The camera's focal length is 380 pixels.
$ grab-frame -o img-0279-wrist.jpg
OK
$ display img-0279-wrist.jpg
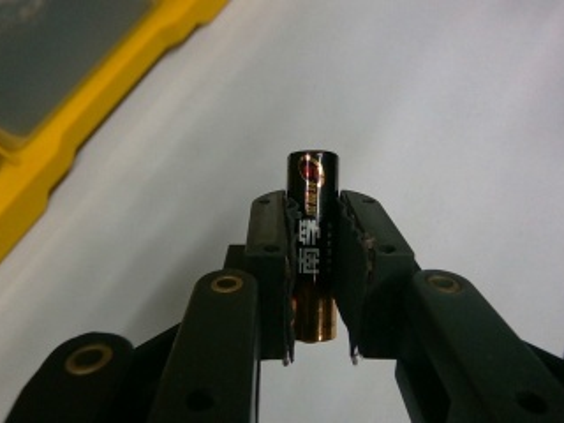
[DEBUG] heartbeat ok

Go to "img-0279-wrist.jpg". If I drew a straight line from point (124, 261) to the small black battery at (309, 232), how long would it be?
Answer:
approximately 12.9 centimeters
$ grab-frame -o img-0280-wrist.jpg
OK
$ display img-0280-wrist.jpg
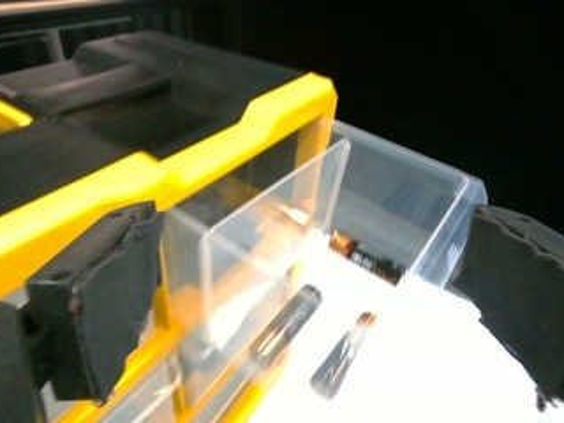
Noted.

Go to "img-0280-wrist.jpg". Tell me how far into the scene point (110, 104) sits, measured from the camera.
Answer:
approximately 17.9 centimeters
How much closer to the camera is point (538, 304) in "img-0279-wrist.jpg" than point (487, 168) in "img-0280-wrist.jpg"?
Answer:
93.5 centimeters
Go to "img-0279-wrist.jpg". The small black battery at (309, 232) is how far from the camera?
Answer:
approximately 9.1 centimeters
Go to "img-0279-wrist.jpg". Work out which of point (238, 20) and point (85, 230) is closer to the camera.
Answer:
point (85, 230)
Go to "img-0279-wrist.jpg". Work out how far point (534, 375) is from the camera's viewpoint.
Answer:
approximately 5.0 centimeters
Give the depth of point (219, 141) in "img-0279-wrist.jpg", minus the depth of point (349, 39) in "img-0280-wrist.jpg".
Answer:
-92.8 centimeters
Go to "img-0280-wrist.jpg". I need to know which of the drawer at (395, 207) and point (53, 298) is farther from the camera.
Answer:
the drawer at (395, 207)
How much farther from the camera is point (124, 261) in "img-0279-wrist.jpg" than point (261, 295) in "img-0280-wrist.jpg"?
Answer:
4.5 centimeters
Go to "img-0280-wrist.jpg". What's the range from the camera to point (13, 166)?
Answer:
approximately 12.8 centimeters
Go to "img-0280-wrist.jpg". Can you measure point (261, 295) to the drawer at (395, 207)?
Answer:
approximately 11.5 centimeters
